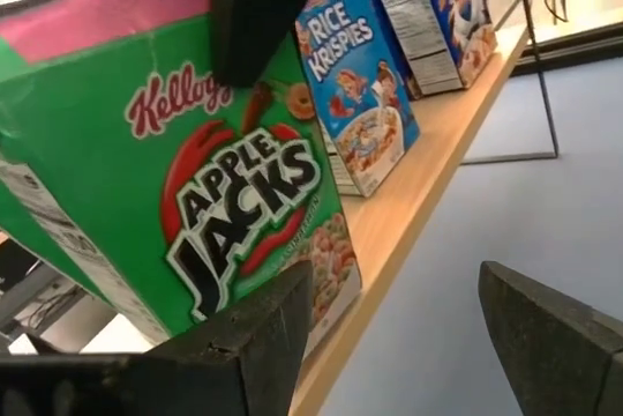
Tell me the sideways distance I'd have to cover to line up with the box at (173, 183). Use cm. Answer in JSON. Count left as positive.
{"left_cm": 5.8}
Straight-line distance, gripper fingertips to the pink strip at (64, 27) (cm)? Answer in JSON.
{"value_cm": 9.8}
